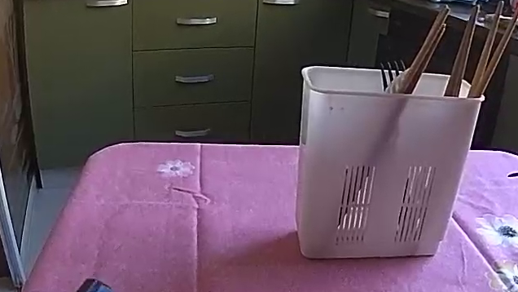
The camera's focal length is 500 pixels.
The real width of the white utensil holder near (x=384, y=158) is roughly 13.7 centimeters.
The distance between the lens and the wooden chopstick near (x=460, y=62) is 42.0 centimeters.
